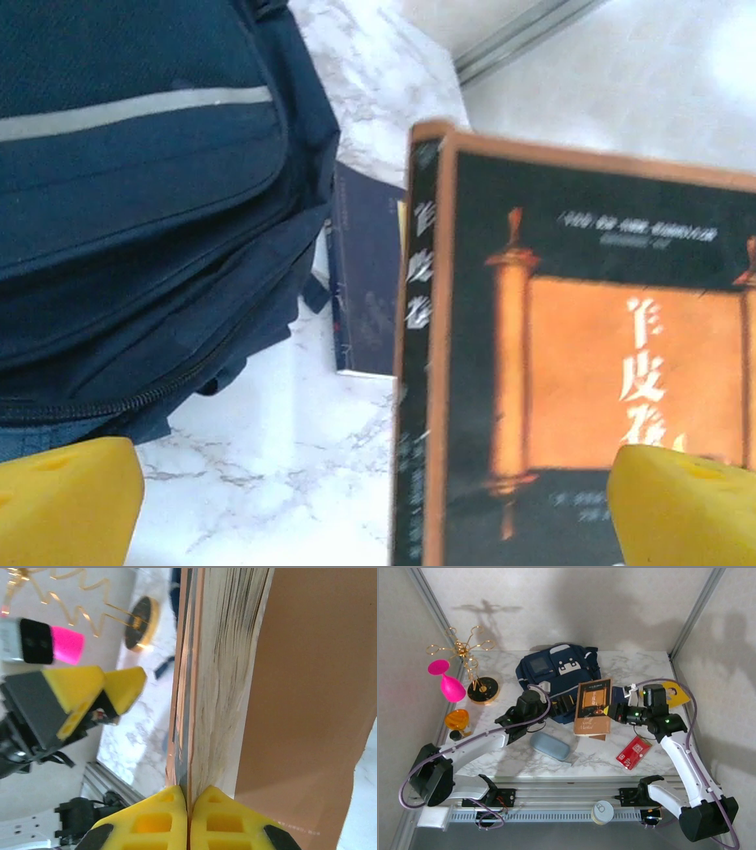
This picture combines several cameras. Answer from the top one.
In this picture, the small navy booklet @ (365, 278) is left of the gripper or right?
[A] right
[B] left
Answer: [B]
